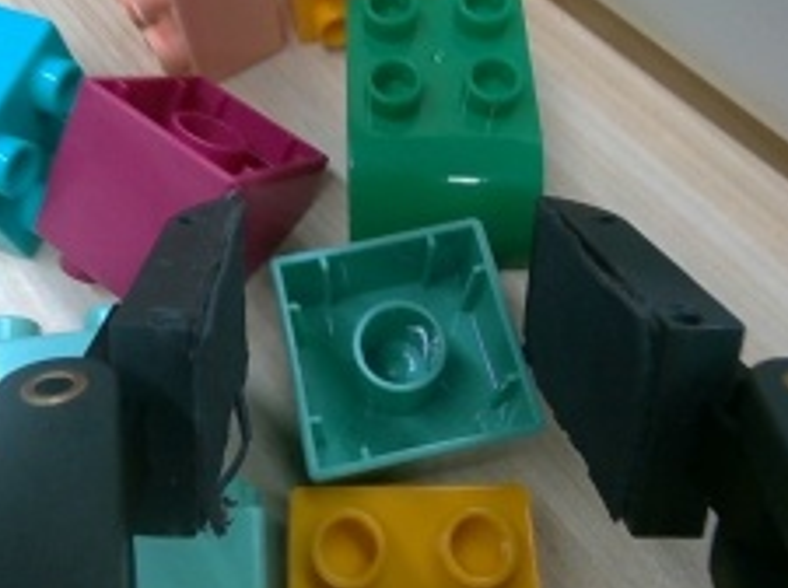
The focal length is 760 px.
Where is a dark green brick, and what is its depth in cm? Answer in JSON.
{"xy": [446, 113], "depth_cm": 12.5}
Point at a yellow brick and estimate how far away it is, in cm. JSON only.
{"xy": [415, 558], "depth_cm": 9.4}
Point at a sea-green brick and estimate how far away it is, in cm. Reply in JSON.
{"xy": [404, 344], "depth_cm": 9.9}
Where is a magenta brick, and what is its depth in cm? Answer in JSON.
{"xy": [169, 173], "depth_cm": 11.3}
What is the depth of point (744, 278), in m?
0.130
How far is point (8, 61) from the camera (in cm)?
12.1
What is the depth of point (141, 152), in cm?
11.4
